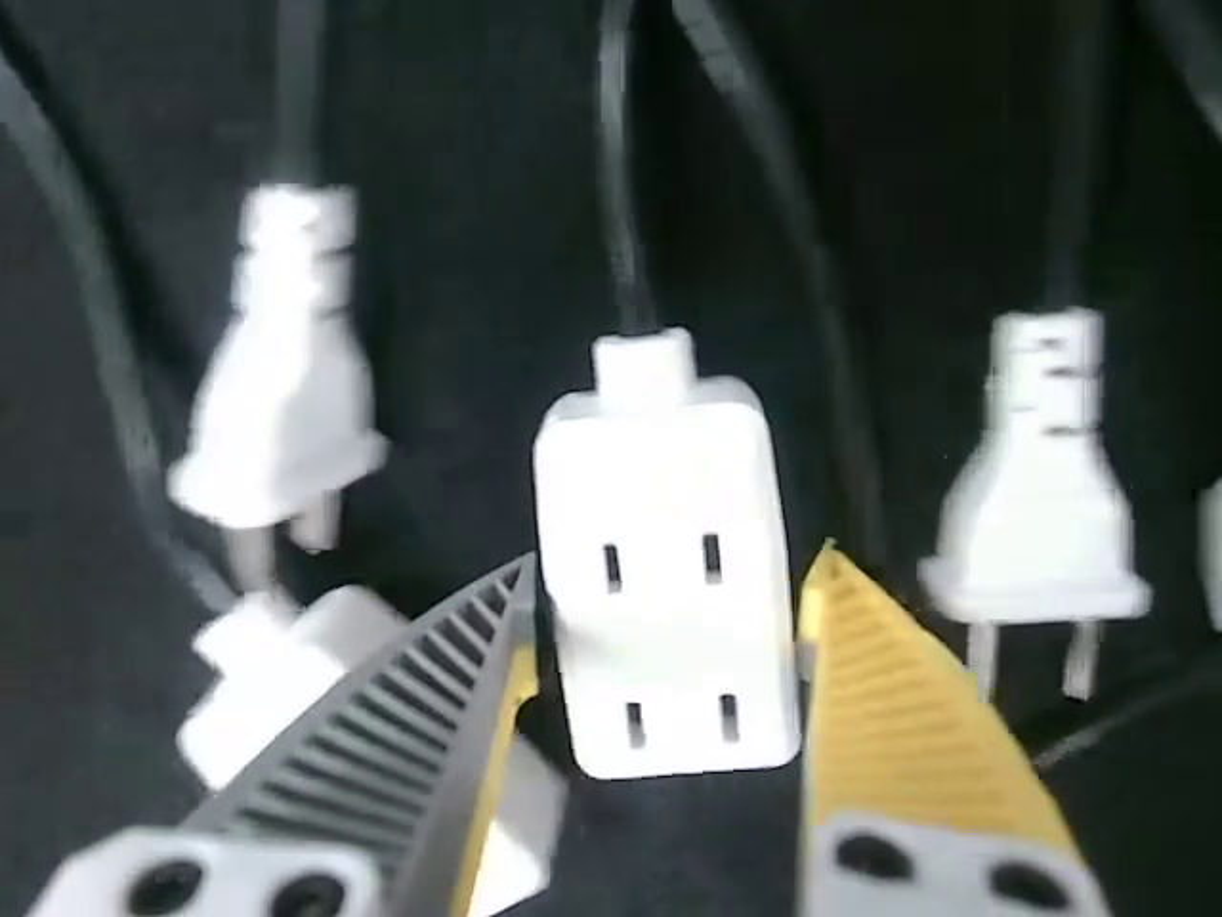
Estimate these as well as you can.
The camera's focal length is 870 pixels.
**Looking at the picture, what's the actual width of the white socket in m? Format: JSON**
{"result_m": 0.032}

**What length does the white socket have in m? Format: JSON**
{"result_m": 0.059}

**Give me the depth of the loose plug. Answer in m. Format: JSON**
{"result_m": 0.105}

